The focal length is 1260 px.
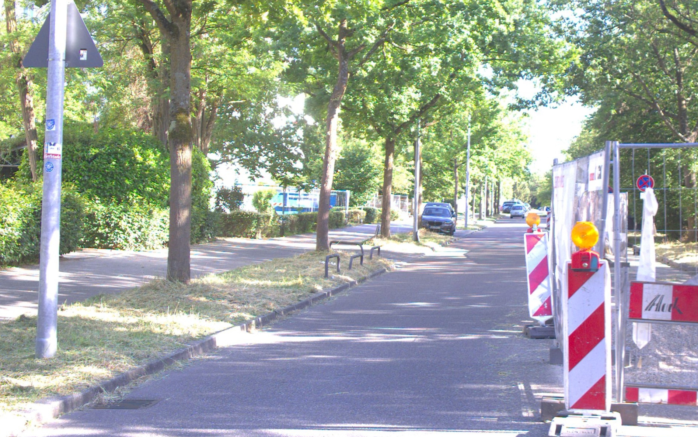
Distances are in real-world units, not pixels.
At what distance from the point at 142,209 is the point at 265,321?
16.5 metres

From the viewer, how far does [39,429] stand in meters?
9.04

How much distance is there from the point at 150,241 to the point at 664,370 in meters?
22.7

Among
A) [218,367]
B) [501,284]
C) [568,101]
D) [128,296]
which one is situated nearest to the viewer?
[218,367]

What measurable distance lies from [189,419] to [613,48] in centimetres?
3973

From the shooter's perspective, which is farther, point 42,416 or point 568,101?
point 568,101

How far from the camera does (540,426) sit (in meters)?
9.05

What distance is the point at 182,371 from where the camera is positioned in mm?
12405

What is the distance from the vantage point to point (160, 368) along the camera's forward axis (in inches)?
470

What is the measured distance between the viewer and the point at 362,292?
23.4m

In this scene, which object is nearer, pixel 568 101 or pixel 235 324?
pixel 235 324

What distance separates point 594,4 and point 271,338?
33746 millimetres

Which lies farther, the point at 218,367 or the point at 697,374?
the point at 218,367

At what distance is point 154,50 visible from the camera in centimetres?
3730

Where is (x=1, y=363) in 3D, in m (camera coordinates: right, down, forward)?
(-3.18, 1.32, 11.55)

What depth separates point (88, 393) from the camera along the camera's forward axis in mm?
10274

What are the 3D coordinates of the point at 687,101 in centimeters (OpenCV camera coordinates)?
(1450, -497, 5419)

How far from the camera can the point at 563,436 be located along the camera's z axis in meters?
8.32

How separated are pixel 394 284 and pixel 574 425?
1717 centimetres

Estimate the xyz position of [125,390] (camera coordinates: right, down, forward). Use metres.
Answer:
(-1.94, 1.48, 10.95)

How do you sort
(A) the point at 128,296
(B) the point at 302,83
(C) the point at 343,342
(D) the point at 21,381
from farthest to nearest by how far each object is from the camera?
(B) the point at 302,83 > (A) the point at 128,296 > (C) the point at 343,342 > (D) the point at 21,381

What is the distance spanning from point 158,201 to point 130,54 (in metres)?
6.53

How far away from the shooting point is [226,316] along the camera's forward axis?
16.5 m
